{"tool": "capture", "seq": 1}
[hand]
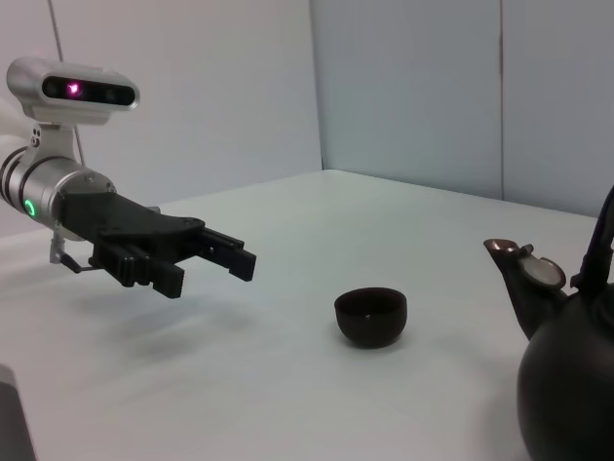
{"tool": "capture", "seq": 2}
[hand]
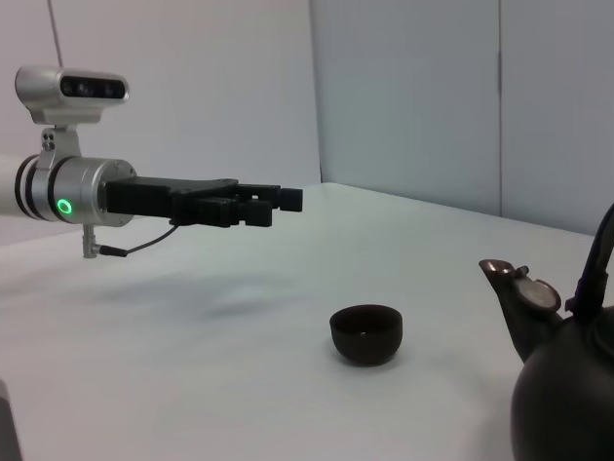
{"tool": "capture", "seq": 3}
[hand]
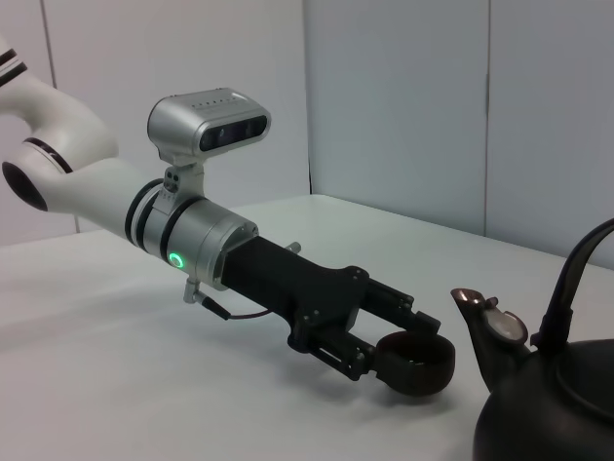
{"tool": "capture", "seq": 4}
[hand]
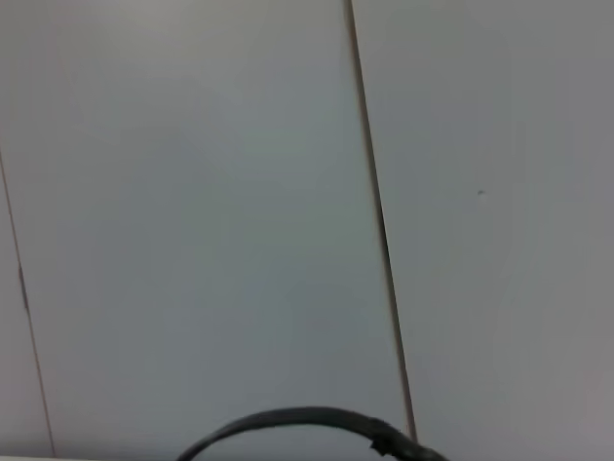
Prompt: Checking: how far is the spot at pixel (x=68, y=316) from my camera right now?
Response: 606 mm.

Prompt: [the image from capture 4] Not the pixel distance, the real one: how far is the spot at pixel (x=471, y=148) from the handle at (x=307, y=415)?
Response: 255 mm.

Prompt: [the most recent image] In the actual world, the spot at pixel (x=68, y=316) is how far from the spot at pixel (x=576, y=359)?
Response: 471 mm.

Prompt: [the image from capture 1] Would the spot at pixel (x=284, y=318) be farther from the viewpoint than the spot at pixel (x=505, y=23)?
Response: No.

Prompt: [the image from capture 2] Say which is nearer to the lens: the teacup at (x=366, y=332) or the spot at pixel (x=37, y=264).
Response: The teacup at (x=366, y=332).

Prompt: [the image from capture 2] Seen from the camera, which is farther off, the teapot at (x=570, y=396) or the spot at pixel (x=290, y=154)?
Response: The spot at pixel (x=290, y=154).

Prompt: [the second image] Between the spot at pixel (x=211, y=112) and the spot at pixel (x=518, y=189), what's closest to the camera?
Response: The spot at pixel (x=518, y=189).

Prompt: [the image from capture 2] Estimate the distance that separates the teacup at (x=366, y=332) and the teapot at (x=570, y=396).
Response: 211 mm.

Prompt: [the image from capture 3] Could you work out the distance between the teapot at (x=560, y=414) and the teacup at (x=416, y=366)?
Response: 149 mm.

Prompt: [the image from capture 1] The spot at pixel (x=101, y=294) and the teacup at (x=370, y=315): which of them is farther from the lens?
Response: The spot at pixel (x=101, y=294).

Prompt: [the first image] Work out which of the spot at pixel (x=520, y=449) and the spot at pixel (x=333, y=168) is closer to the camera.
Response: The spot at pixel (x=520, y=449).

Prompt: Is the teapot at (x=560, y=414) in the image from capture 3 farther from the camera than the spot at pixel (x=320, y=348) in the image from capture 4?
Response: No.

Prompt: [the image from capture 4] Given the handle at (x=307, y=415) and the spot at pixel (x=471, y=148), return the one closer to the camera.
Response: The spot at pixel (x=471, y=148).

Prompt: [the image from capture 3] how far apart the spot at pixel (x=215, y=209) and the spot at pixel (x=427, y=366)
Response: 188 mm.

